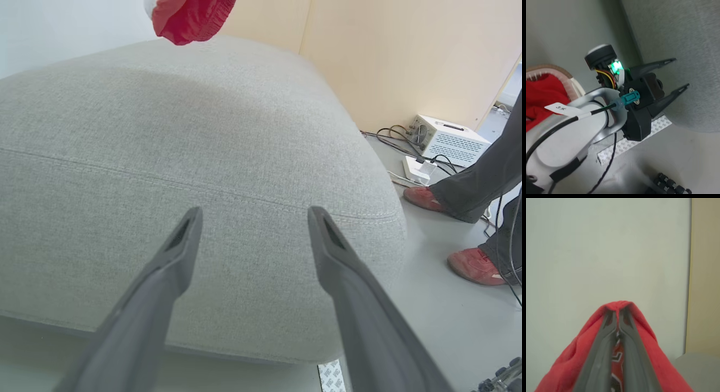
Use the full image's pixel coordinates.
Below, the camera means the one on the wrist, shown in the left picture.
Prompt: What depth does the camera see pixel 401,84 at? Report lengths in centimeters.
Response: 132.8cm

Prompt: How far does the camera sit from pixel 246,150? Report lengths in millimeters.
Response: 270mm

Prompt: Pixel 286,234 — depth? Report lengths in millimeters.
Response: 244mm

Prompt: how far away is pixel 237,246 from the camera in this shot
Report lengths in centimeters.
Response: 23.8cm

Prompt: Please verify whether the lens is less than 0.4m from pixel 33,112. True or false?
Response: true

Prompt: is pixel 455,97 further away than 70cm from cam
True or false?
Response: true

